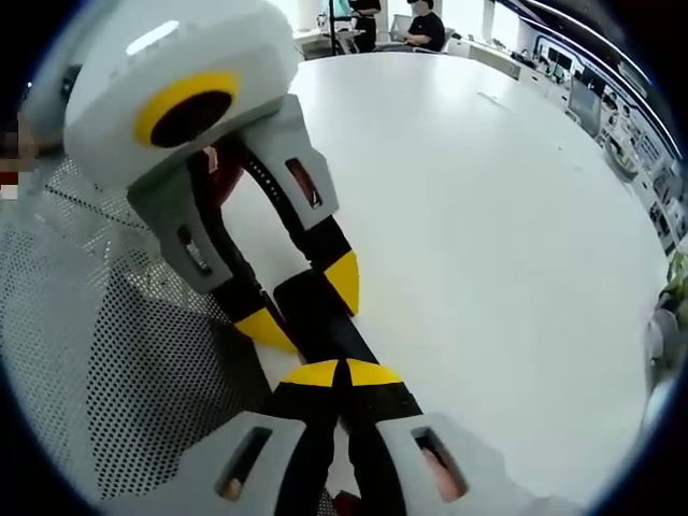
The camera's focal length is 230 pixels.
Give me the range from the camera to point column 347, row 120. 286mm
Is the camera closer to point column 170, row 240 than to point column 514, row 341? yes
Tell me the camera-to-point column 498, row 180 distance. 213mm
